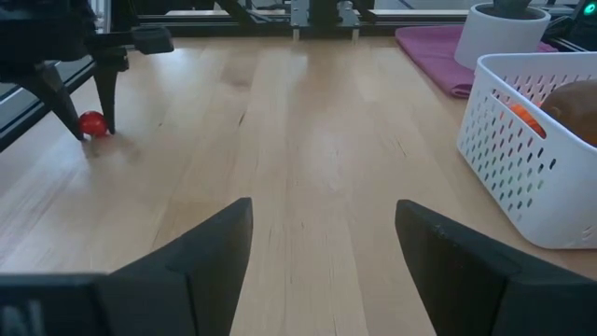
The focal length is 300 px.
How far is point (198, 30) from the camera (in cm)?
55.3
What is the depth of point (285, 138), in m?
0.314
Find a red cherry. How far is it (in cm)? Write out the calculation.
Pixel: (91, 121)
Edge pixels: (93, 111), (93, 135)
Size in pixels = 135 - 111 = 24 px
Real size ≈ 2.5 cm
Distance = focal length · real size / size in pixels = 300 · 2.5 / 24 = 31.2 cm
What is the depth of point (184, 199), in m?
0.251
